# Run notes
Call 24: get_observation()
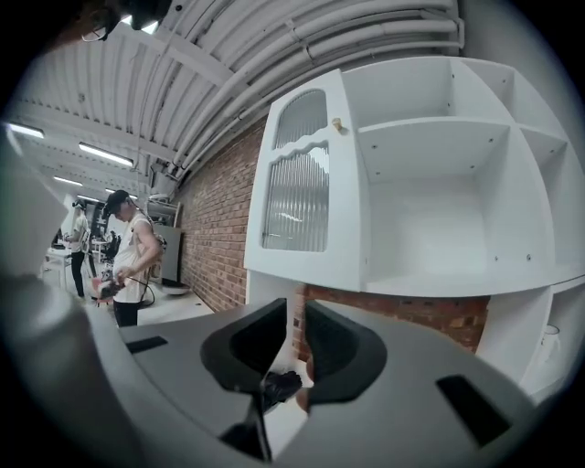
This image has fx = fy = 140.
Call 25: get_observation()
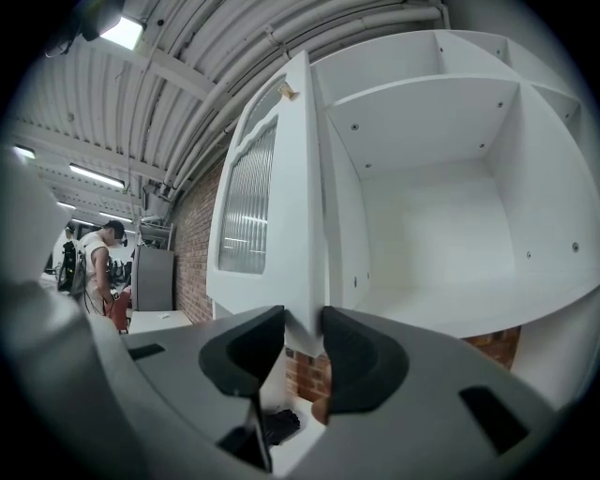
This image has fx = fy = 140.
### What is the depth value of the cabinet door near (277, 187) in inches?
The cabinet door near (277, 187) sits about 5.2 inches away.

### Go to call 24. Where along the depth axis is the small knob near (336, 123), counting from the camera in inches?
Looks like 9.6 inches.

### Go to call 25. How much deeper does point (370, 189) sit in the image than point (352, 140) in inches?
My estimate is 4.6 inches.

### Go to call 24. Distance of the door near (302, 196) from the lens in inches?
Maybe 11.8 inches.

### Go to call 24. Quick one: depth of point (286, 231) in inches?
I'd say 12.2 inches.

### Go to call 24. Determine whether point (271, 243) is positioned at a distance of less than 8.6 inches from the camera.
no

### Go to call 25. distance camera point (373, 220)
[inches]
14.1 inches.

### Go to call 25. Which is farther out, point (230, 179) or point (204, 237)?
Point (204, 237), it's more distant.

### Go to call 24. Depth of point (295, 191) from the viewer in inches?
Roughly 12.4 inches.

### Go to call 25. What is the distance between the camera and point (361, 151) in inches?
Roughly 11.2 inches from the viewpoint.

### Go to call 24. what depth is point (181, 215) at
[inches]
Somewhere near 84.3 inches.

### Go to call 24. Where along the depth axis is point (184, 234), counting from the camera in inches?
The camera is 72.2 inches from point (184, 234).

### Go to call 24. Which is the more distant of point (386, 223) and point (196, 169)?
Point (196, 169), it's more distant.

